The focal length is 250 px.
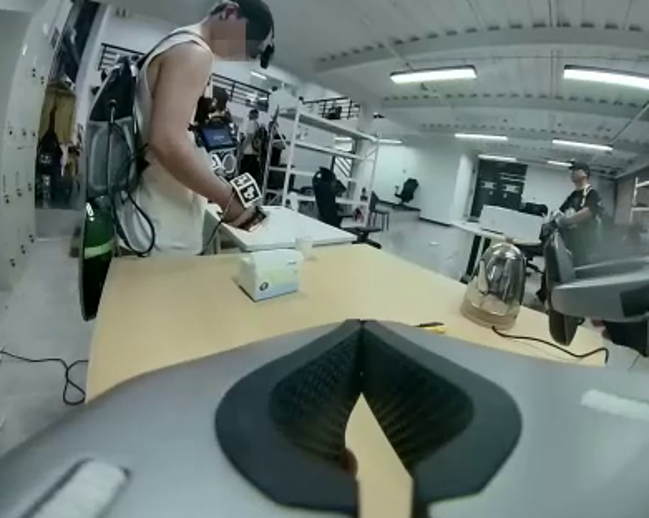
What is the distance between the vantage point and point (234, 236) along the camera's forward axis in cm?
102.2

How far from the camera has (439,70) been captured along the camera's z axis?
2158 millimetres

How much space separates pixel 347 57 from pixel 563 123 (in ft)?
13.607

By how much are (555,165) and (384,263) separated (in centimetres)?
544.4

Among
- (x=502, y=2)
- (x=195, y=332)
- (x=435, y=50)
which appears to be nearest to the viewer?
(x=195, y=332)

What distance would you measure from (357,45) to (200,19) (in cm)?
221.3

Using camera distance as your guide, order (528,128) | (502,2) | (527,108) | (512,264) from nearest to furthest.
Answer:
(512,264)
(502,2)
(527,108)
(528,128)

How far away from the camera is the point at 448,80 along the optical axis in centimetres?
292.1

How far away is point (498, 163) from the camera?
423.9 cm

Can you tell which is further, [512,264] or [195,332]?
[512,264]

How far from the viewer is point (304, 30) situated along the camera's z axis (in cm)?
240.2

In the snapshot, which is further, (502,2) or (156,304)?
(502,2)

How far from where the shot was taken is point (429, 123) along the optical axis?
4.538 m

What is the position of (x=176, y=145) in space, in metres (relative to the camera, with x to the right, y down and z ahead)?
(-0.392, -0.273, 0.565)

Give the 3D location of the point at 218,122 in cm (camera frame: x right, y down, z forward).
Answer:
(-34.6, -40.9, 68.4)

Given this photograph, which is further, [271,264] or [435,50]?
[435,50]

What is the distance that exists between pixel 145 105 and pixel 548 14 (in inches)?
118.24

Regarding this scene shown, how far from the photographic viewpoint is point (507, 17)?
1.256 metres

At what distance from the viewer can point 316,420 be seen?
0.272 feet

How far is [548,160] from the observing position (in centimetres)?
363.6

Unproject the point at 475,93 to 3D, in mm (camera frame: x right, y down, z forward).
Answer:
(2534, -2700, 3126)

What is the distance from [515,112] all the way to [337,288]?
4.759 meters

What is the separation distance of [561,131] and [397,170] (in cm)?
360.4
